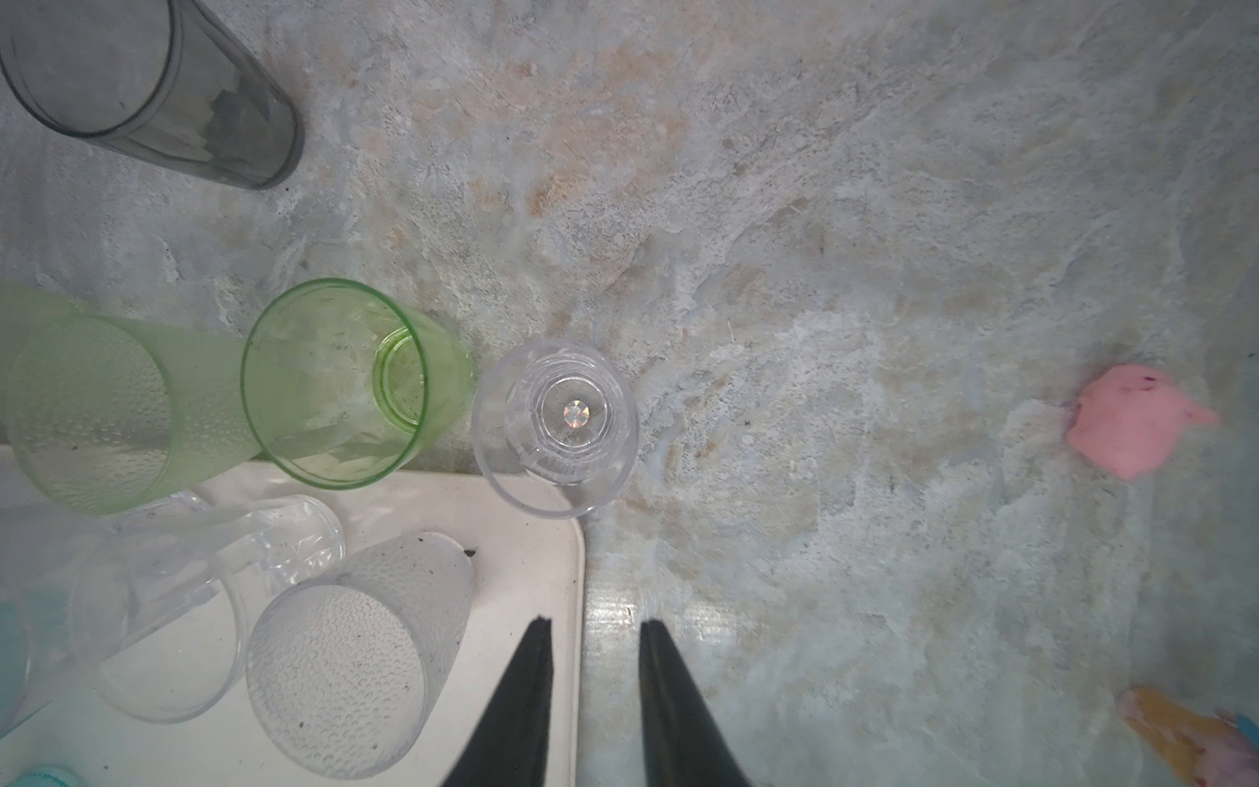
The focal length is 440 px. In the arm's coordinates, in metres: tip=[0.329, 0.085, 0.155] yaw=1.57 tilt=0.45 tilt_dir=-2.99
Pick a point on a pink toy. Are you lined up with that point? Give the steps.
Pink toy: pixel (1108, 427)
Spot straight below the gripper: (612, 488)
Gap right in the picture ≈ 0.227 m
Gap up in the picture ≈ 0.032 m
Picture right, in the arm's axes = (cos(yaw), sin(yaw)) = (cos(1.57), sin(1.57)) = (0.001, 1.000)
Picture up, in the arm's axes = (-sin(yaw), cos(yaw)) = (-1.000, 0.001)
Move = gap right × picture right + gap up × picture up = 0.227 × (0.001, 1.000) + 0.032 × (-1.000, 0.001) = (-0.032, 0.227) m
Target = tip + move = (0.329, 0.085) + (-0.032, 0.227) = (0.297, 0.312) m
Length of the move = √((-0.032)² + 0.227²) = 0.229 m
Lined up (within 0.02 m)? 0.229 ≥ 0.02, so no
